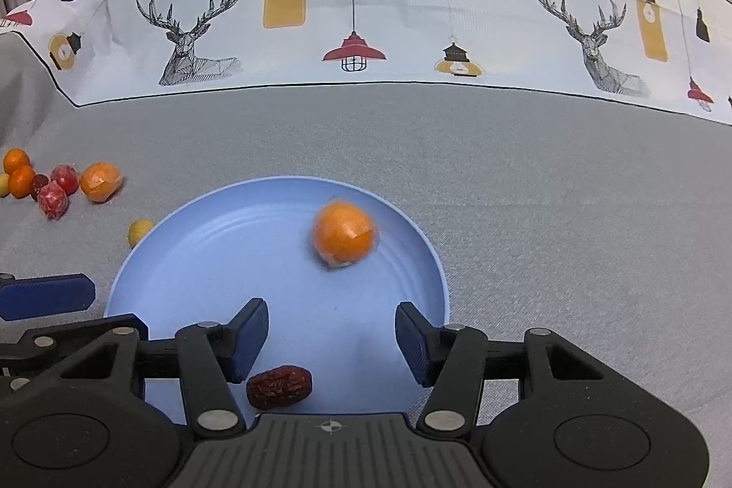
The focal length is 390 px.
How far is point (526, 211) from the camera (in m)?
0.277
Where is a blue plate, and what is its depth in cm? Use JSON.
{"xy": [211, 255], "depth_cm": 25.9}
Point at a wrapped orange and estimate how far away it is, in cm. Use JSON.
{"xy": [344, 234], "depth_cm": 22.9}
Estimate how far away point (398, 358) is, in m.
0.198
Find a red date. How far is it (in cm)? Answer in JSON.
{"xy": [279, 388], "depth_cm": 17.2}
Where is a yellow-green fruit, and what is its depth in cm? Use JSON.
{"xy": [139, 232], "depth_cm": 25.8}
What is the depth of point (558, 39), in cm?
45.8
